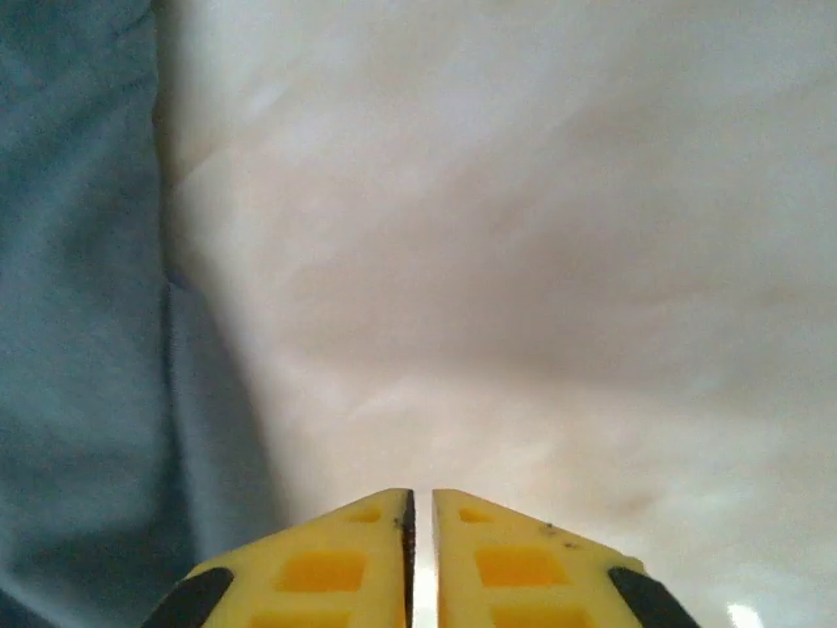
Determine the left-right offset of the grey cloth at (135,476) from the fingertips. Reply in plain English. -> Seen from the wrist camera, the grey cloth at (135,476) is offset from the fingertips by 8.2 cm to the left.
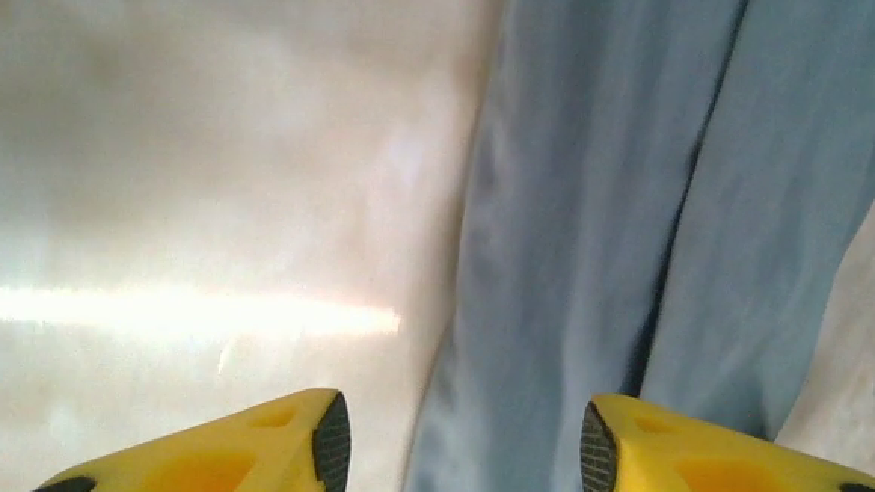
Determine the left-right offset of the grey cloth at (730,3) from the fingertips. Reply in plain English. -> Seen from the wrist camera, the grey cloth at (730,3) is offset from the fingertips by 8.3 cm to the right.
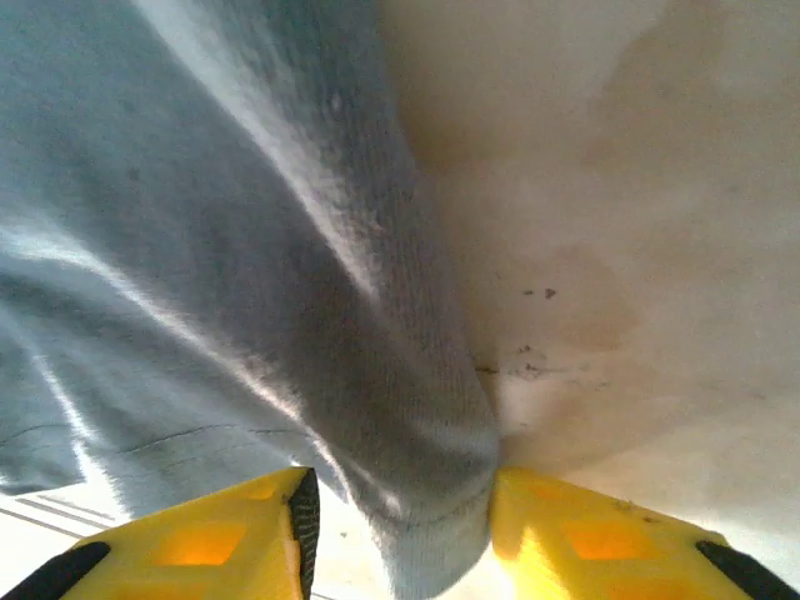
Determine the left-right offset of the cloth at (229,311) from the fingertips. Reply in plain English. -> Seen from the wrist camera, the cloth at (229,311) is offset from the fingertips by 2.6 cm to the left.
